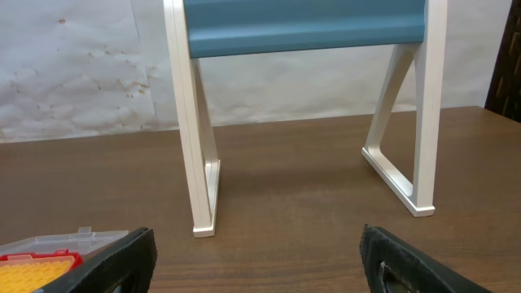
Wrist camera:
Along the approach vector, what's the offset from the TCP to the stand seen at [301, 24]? approx. 0.249 meters
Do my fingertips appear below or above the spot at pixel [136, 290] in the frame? above
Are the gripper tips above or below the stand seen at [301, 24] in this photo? below
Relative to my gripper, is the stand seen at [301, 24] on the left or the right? right
